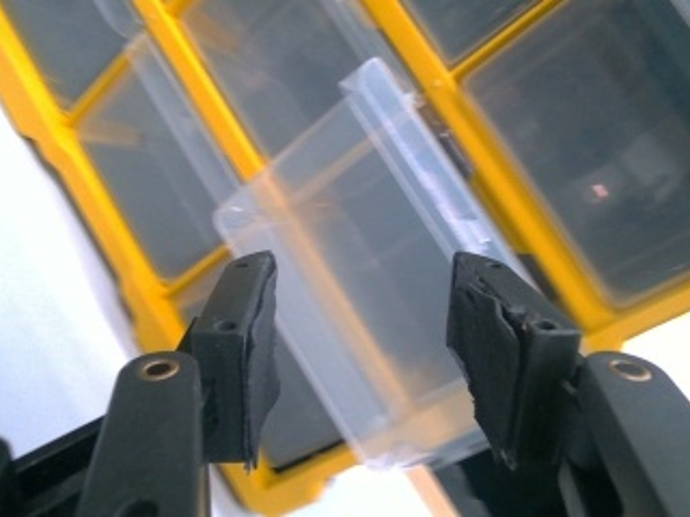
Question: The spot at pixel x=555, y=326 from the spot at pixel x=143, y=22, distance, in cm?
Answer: About 25.5 centimeters.

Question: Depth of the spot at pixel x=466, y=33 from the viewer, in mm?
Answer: The depth is 197 millimeters.

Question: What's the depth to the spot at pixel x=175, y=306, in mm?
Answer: About 262 millimeters from the camera.

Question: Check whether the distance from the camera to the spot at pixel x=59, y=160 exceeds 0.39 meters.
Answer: no

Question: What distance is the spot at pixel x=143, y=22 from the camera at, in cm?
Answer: Approximately 24.1 centimeters.

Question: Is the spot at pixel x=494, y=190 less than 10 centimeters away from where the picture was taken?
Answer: no

